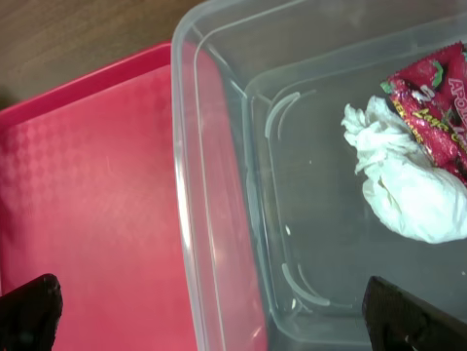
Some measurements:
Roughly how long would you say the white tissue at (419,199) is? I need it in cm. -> 8.7 cm
